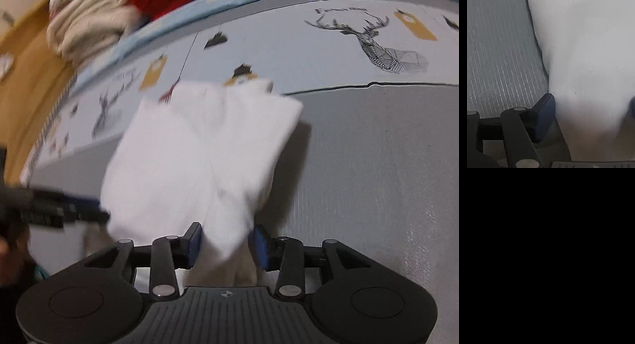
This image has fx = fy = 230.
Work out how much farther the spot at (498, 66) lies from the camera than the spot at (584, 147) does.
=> roughly 3.8 cm
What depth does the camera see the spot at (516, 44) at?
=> roughly 21.1 cm
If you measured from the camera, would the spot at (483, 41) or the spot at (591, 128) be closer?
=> the spot at (591, 128)
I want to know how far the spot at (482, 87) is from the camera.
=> roughly 20.2 cm
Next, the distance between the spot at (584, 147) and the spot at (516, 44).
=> roughly 11.1 cm
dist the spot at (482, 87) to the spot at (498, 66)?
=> roughly 2.5 cm
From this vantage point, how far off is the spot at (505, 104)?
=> roughly 20.2 cm
